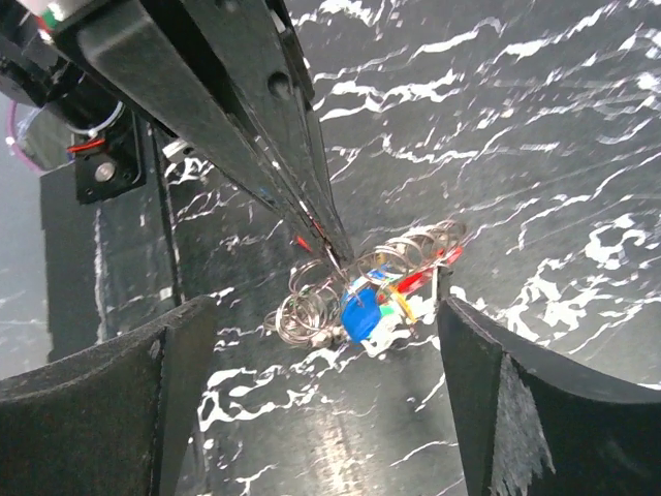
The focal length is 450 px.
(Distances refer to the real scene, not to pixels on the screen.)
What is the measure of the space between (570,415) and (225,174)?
0.478ft

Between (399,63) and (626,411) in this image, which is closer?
(626,411)

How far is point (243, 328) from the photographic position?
354 mm

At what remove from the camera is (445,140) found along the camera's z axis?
0.370 m

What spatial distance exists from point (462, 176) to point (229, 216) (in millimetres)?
199

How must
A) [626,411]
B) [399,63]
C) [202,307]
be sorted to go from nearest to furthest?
[626,411], [202,307], [399,63]

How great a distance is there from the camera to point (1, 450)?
57 mm

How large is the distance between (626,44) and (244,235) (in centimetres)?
35.7

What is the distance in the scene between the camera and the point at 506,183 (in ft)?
1.128

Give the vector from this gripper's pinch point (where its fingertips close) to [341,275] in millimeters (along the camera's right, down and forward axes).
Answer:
(6, -7, 44)

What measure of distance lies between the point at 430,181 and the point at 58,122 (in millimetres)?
400

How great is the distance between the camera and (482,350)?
10.0 cm

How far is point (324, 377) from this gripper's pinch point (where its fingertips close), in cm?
19.1

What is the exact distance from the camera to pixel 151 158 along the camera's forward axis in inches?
17.29

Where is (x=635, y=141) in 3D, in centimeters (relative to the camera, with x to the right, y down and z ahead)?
(23.3, -8.2, 33.1)

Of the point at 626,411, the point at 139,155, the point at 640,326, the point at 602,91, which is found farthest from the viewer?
the point at 139,155

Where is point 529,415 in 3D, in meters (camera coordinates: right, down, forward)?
(0.034, 0.029, 0.075)

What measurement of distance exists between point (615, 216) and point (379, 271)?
22.5 centimetres

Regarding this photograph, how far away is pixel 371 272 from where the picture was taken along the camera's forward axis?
0.631ft

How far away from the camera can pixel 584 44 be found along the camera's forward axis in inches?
14.58

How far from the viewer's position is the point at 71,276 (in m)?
0.411

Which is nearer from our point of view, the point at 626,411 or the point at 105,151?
the point at 626,411

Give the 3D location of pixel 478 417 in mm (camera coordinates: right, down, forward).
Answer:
(35, 40, 104)

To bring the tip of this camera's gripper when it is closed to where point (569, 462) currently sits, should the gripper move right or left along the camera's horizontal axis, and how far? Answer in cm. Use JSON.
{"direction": "right", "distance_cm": 3.6}

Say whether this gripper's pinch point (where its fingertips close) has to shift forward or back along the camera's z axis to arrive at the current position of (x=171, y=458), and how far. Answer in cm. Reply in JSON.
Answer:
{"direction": "back", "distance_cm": 3.9}

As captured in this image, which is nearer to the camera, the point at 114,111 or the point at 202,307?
the point at 202,307

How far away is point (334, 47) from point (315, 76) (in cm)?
3.8
